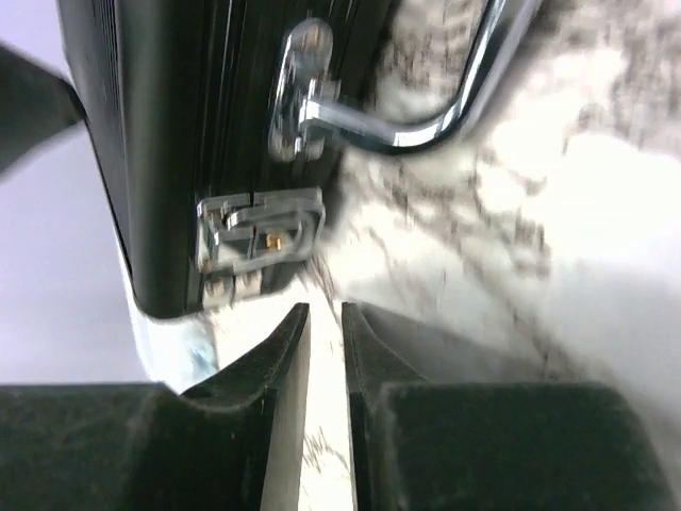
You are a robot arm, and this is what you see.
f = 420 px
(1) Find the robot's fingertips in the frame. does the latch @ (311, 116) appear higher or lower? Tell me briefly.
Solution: The latch @ (311, 116) is higher in the frame.
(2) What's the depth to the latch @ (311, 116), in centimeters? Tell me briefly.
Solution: 9.7 cm, roughly.
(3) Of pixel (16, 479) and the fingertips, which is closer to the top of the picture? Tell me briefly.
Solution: The fingertips are closer to the top edge than pixel (16, 479).
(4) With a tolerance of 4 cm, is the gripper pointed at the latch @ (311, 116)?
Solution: no
